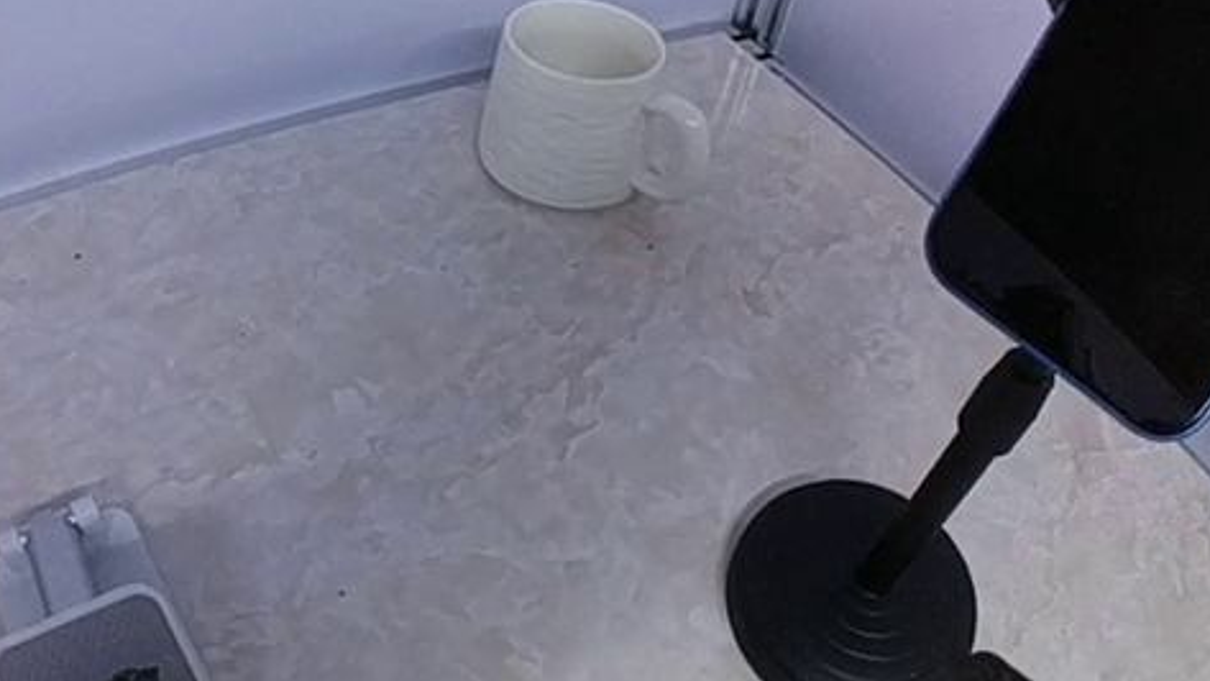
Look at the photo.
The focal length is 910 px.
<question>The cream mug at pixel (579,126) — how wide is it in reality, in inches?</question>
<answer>approximately 4.4 inches</answer>
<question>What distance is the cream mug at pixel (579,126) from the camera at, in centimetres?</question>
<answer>approximately 46.4 centimetres</answer>
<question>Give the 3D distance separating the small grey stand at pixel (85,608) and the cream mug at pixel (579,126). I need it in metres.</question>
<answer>approximately 0.327 metres</answer>
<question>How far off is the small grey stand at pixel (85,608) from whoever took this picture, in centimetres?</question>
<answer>approximately 24.2 centimetres</answer>
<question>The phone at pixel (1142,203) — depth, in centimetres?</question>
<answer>approximately 14.7 centimetres</answer>
